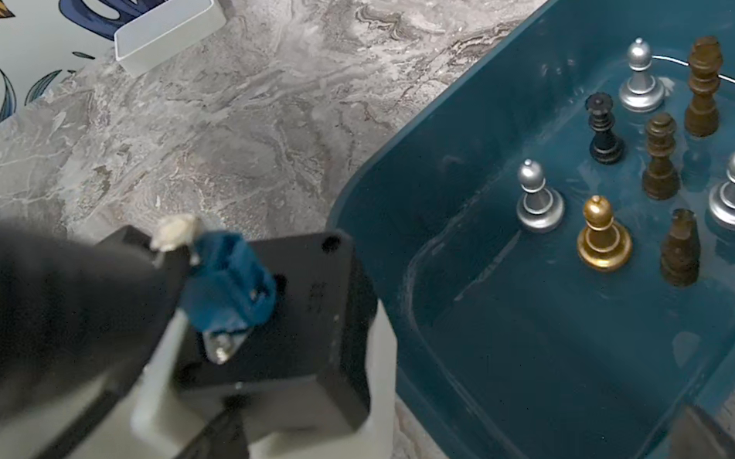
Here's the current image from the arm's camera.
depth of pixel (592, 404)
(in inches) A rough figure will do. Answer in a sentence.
The z-distance from the camera to pixel (592, 404) is 8 inches.
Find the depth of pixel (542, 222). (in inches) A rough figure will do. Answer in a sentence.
The distance between the lens and pixel (542, 222) is 10 inches.
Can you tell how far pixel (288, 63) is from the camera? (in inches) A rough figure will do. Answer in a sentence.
From the lens, pixel (288, 63) is about 18 inches away.
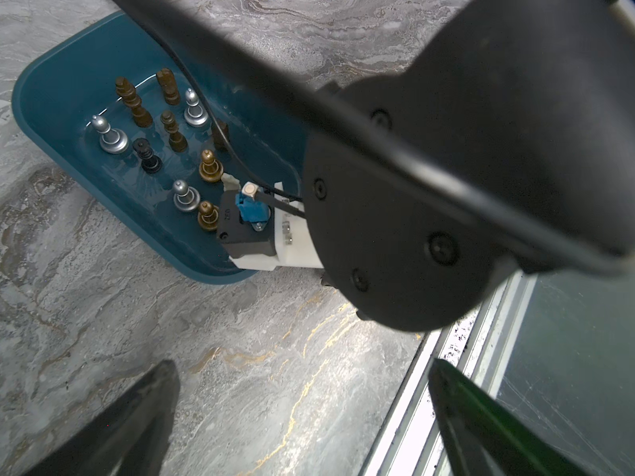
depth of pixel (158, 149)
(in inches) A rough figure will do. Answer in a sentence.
The z-distance from the camera to pixel (158, 149) is 10 inches.
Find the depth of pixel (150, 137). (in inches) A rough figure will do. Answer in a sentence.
The distance between the lens and pixel (150, 137) is 10 inches.
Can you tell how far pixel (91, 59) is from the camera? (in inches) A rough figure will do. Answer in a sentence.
From the lens, pixel (91, 59) is about 9 inches away.
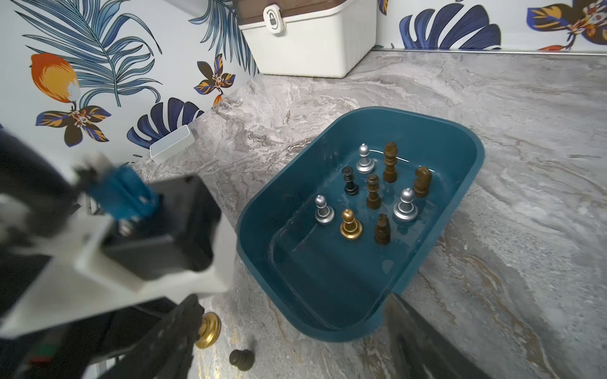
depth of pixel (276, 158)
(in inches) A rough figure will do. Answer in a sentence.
The z-distance from the camera to pixel (276, 158) is 15 inches.
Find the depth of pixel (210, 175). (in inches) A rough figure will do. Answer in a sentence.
The distance between the lens and pixel (210, 175) is 16 inches.
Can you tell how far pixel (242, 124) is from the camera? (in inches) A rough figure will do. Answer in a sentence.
From the lens, pixel (242, 124) is about 20 inches away.
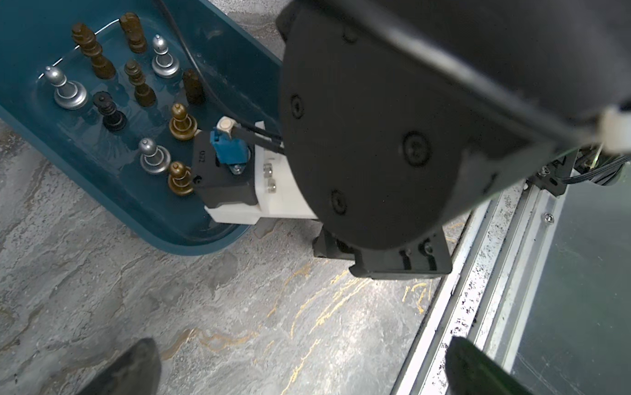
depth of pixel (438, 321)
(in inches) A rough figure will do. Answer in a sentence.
The z-distance from the camera to pixel (438, 321) is 12 inches.
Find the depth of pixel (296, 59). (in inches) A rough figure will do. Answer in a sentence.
The distance between the lens and pixel (296, 59) is 3 inches.
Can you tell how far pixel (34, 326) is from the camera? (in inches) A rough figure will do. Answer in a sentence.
From the lens, pixel (34, 326) is about 9 inches away.
